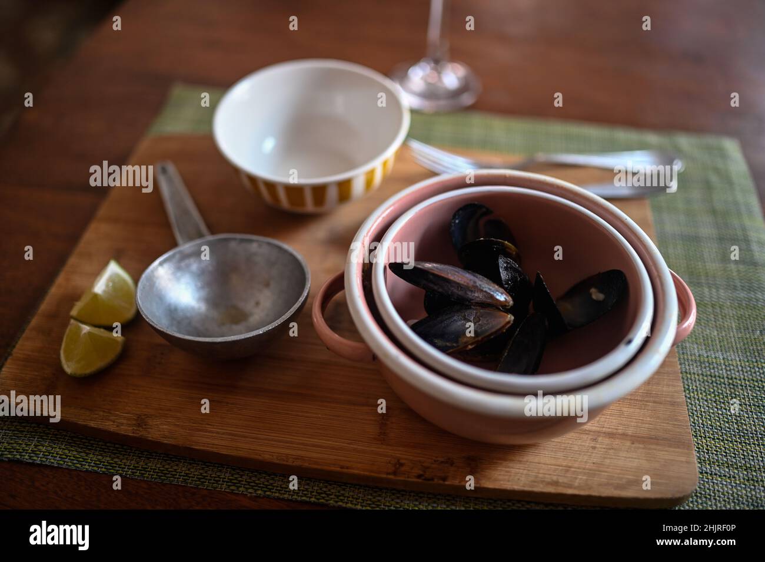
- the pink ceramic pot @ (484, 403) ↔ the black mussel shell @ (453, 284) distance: 8 centimeters
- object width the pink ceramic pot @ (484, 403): 17 centimeters
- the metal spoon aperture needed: 8 centimeters
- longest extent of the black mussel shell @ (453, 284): 6 centimeters
